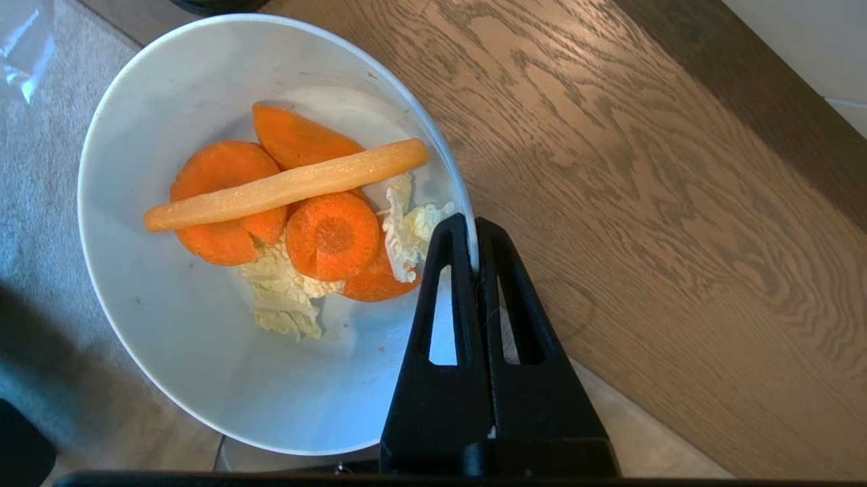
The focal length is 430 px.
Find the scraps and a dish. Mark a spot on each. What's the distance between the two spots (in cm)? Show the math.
Scraps: pixel (299, 217), depth ≈ 14.0 cm
Dish: pixel (169, 317), depth ≈ 14.4 cm
Offset across the image ≈ 5.6 cm
Depth offset = 14.4 - 14.0 = 0.4 cm
Straight-line distance = √(offset across the image² + depth offset²) = √(5.6² + 0.4²) = 5.6 cm
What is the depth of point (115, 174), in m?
0.128
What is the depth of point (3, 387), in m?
0.970
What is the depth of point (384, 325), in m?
0.161
